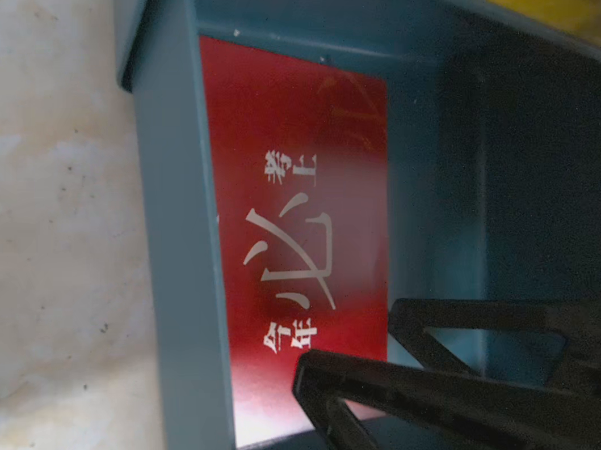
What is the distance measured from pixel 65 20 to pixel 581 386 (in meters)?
0.20

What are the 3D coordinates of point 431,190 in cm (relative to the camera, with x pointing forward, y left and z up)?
(19.6, -5.8, 1.4)

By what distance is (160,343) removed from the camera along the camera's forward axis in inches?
4.43

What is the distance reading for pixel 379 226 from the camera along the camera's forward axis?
0.16 m

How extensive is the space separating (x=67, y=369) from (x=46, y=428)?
1.8cm

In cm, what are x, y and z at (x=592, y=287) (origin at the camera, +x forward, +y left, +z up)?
(18.9, -12.2, -2.6)

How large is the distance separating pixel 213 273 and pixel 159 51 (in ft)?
0.17

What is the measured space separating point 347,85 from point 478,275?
4.68 inches

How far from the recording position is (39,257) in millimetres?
102

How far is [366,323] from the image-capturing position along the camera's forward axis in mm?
154

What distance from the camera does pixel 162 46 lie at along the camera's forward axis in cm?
8.8

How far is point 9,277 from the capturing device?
9.7cm

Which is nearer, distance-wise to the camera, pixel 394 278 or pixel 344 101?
pixel 344 101

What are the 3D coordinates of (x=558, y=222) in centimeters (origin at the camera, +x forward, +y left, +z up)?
(19.8, -11.2, 0.0)

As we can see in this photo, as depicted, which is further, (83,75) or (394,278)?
(394,278)

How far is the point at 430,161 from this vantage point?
0.641 feet

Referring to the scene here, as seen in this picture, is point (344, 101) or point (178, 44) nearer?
point (178, 44)

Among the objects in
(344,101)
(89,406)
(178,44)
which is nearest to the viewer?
(178,44)

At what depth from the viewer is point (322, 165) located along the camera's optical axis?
0.479 feet

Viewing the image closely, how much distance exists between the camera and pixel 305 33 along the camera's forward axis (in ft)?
0.50

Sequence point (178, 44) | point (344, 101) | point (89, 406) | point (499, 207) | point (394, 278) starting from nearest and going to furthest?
point (178, 44) → point (89, 406) → point (344, 101) → point (394, 278) → point (499, 207)

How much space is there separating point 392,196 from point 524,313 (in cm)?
6.4

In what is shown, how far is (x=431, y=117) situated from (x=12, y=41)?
169 mm
